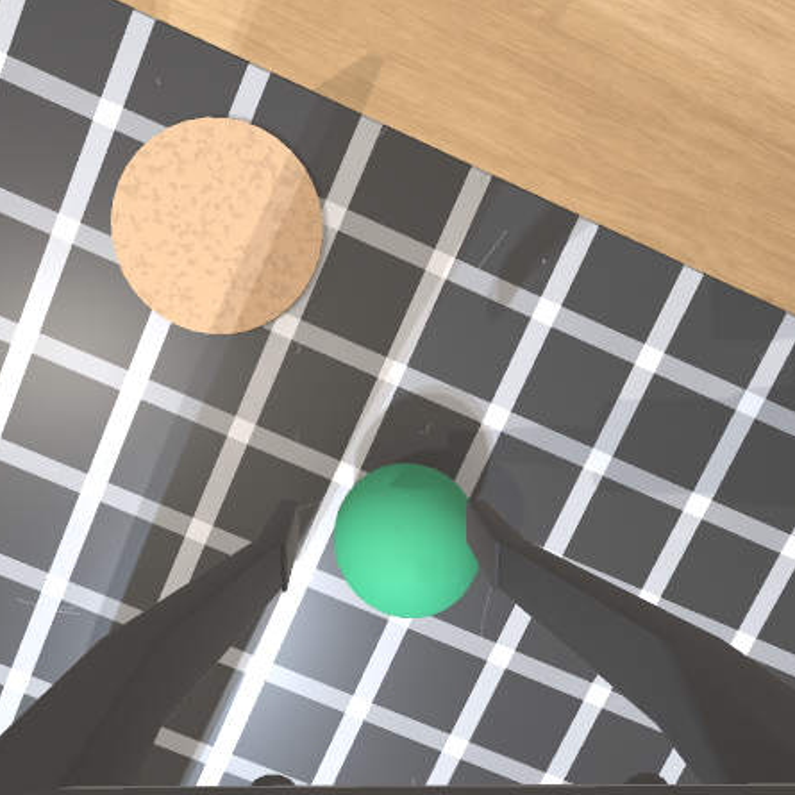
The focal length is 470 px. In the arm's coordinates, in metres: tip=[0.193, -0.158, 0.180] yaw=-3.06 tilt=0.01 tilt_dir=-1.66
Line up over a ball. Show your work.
Ball: pixel (404, 540)
Spot straight below the gripper: (368, 444)
Gap right in the image ≈ 0.011 m
Gap up in the image ≈ -0.023 m
Image right, in the arm's axes = (cos(yaw), sin(yaw)) = (cos(-3.06), sin(-3.06)) = (-0.997, -0.082)
Image up, in the arm's axes = (-sin(yaw), cos(yaw)) = (0.082, -0.997)
Move = gap right × image right + gap up × image up = 0.011 × (-0.997, -0.082) + (-0.023) × (0.082, -0.997) = (-0.013, 0.022) m
Target = tip + move = (0.193, -0.158) + (-0.013, 0.022) = (0.180, -0.136) m
Length of the move = √((-0.013)² + 0.022²) = 0.026 m
Already lined up (within 0.02 m)? 0.026 ≥ 0.02, so no
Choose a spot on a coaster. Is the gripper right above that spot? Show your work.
Coaster: pixel (217, 225)
Spot straight below the gripper: (368, 444)
Gap right in the image ≈ -0.075 m
Gap up in the image ≈ 0.110 m
Image right, in the arm's axes = (cos(yaw), sin(yaw)) = (cos(-3.06), sin(-3.06)) = (-0.997, -0.082)
Image up, in the arm's axes = (-sin(yaw), cos(yaw)) = (0.082, -0.997)
Move = gap right × image right + gap up × image up = -0.075 × (-0.997, -0.082) + 0.110 × (0.082, -0.997) = (0.084, -0.104) m
Target = tip + move = (0.193, -0.158) + (0.084, -0.104) = (0.277, -0.262) m
Length of the move = √(0.084² + (-0.104)²) = 0.134 m
Lined up (within 0.02 m)? 0.134 ≥ 0.02, so no
